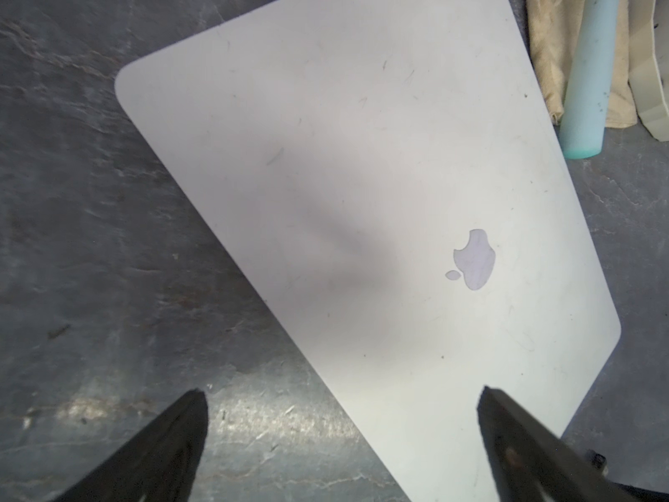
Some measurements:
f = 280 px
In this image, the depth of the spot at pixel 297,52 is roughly 122 millimeters.
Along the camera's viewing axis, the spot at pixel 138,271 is 110 millimeters out.
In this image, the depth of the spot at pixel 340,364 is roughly 135 millimeters.
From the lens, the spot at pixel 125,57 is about 106 millimeters away.
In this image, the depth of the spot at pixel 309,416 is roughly 140 millimeters.
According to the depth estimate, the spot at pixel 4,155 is 95 millimeters from the camera.
